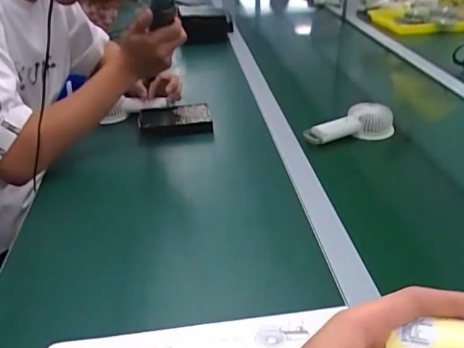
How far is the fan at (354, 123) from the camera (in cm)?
82.2
